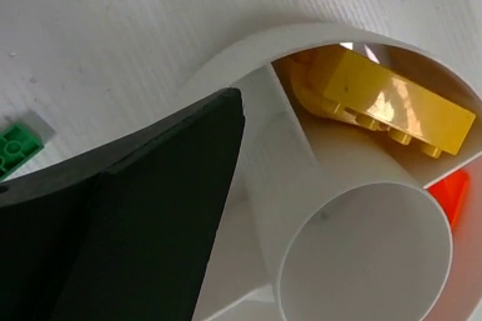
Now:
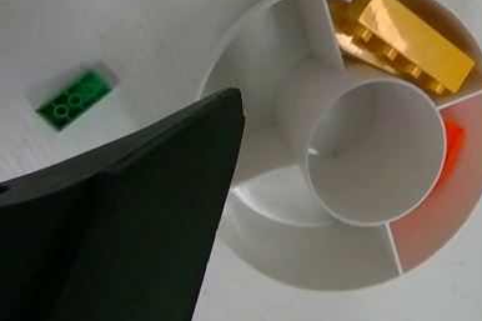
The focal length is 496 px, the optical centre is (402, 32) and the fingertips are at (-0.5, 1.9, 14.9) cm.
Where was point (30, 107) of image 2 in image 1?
out of view
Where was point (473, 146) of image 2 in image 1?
out of view
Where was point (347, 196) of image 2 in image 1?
[326, 304]
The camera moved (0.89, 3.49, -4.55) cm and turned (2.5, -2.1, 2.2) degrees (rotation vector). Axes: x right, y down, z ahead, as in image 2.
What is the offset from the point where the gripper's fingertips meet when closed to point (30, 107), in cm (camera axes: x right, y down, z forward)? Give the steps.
In image 1: out of view, so can't triangulate
Depth ≈ 25.8 cm
Right of the camera ≈ -19.7 cm
Down from the camera ≈ 4.0 cm
From the fingertips = (right, down, depth) − fingertips = (-19.7, 4.0, 25.8) − (-0.5, 1.9, 14.9) = (-19.2, 2.1, 10.9) cm
Would the fingertips close on that exact spot? no
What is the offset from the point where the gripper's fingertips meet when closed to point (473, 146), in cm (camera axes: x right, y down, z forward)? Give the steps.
In image 1: out of view, so can't triangulate
Depth ≈ 26.4 cm
Right of the camera = (x − centre x) × depth / focal length = (473 − 402) × 26.4 / 496 = 3.8 cm
Down from the camera = (y − centre y) × depth / focal length = (146 − 32) × 26.4 / 496 = 6.1 cm
From the fingertips = (right, down, depth) − fingertips = (3.8, 6.1, 26.4) − (-0.5, 1.9, 14.9) = (4.3, 4.2, 11.5) cm
Would the fingertips close on that exact spot? no
